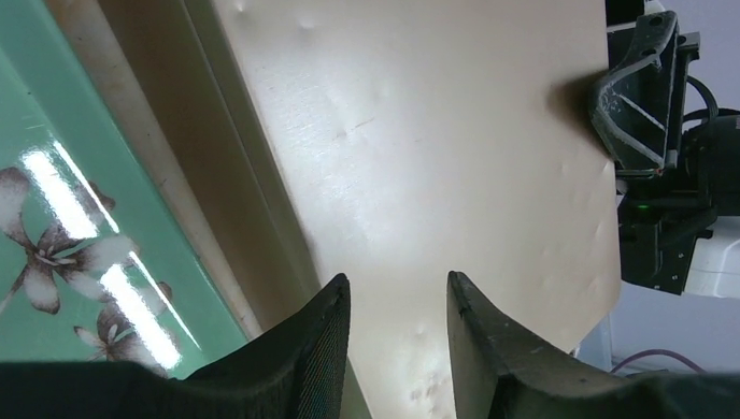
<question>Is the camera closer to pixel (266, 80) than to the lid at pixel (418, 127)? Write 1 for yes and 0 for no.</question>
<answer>1</answer>
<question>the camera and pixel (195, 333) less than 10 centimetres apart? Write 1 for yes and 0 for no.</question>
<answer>0</answer>
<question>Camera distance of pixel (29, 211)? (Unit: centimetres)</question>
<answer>Close to 15.2 centimetres.</answer>
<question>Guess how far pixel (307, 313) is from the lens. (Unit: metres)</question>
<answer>It's 0.109 metres away.</answer>
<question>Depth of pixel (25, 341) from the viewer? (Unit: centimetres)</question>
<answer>Looks like 15.2 centimetres.</answer>
